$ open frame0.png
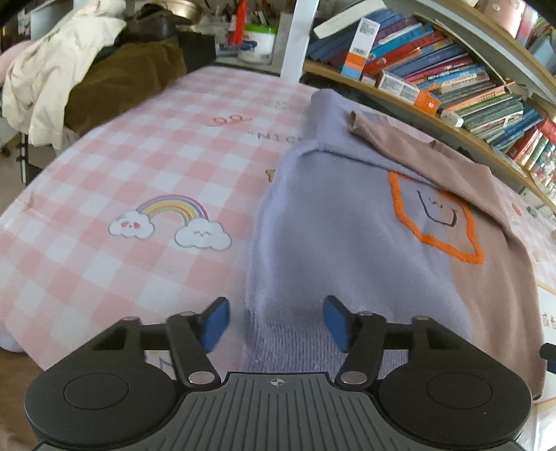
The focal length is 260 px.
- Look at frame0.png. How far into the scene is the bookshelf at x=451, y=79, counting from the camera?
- about 41.4 centimetres
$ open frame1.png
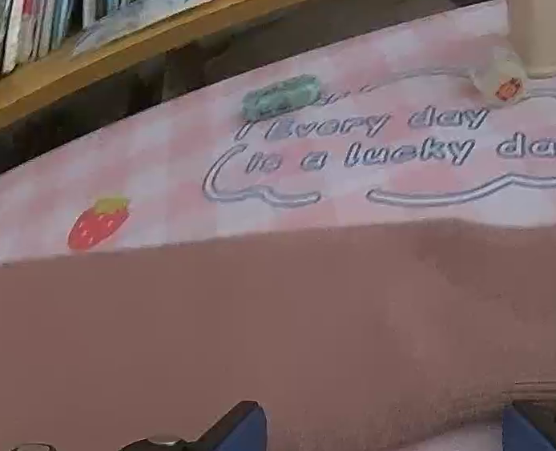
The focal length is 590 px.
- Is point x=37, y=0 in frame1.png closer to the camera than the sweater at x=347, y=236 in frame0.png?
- nope
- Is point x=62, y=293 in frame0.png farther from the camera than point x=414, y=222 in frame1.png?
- nope
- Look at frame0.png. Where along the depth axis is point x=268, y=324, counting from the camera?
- about 14.9 centimetres
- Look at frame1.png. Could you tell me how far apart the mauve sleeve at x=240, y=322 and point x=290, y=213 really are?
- about 6.2 centimetres
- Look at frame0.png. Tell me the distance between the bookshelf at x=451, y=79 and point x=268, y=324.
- about 64.3 centimetres
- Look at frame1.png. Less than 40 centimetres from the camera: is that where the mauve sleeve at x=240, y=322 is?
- yep
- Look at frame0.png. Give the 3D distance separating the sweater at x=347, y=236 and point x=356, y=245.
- about 1.1 centimetres
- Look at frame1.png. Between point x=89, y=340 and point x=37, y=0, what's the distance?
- about 31.6 centimetres
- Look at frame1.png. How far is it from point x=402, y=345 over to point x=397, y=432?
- about 2.8 centimetres
